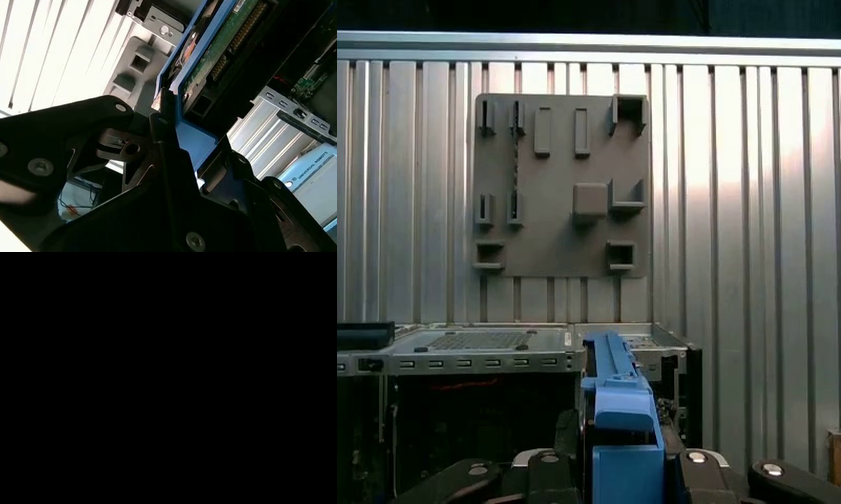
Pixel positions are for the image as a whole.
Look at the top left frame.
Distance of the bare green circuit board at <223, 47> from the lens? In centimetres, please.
~12.5 cm.
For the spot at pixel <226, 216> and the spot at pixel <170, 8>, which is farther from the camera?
The spot at pixel <170, 8>.
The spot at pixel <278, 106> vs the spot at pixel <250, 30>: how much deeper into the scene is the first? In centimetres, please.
~21.3 cm.
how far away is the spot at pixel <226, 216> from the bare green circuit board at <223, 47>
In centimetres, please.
~8.0 cm.
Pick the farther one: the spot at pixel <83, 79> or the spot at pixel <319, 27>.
The spot at pixel <83, 79>.
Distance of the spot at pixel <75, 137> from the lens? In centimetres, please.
~8.8 cm.
